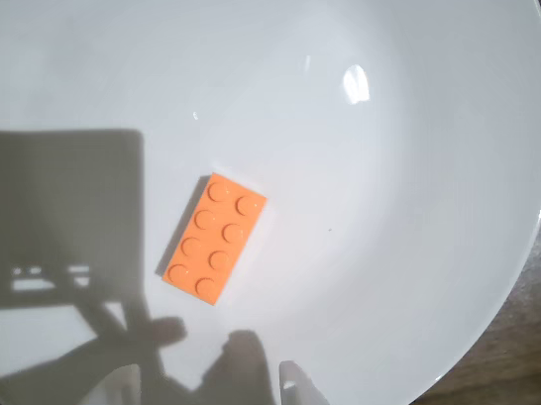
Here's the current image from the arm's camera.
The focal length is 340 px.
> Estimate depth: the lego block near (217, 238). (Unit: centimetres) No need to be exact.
11
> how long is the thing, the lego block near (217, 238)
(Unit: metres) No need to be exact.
0.04
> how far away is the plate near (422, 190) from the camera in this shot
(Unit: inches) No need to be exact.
4
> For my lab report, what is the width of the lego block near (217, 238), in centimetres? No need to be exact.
2
